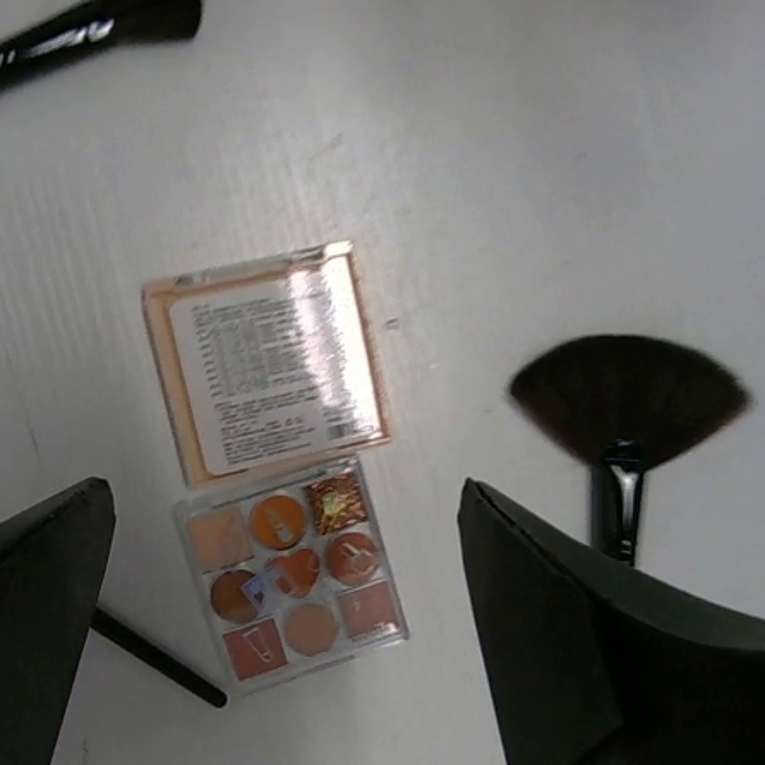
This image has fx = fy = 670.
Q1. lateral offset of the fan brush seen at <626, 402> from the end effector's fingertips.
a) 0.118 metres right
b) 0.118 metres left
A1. a

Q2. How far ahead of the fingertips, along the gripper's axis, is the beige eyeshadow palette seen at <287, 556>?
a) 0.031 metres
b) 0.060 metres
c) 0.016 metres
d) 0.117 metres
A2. a

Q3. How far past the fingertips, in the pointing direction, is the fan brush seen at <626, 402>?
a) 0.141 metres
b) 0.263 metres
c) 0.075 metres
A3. c

